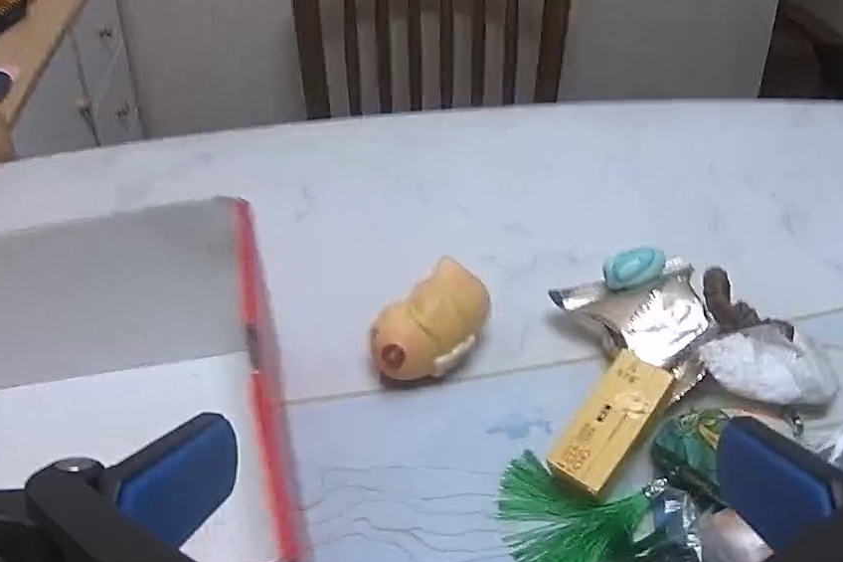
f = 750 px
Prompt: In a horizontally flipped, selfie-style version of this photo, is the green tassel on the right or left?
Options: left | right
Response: left

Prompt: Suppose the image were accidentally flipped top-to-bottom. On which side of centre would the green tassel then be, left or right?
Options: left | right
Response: right

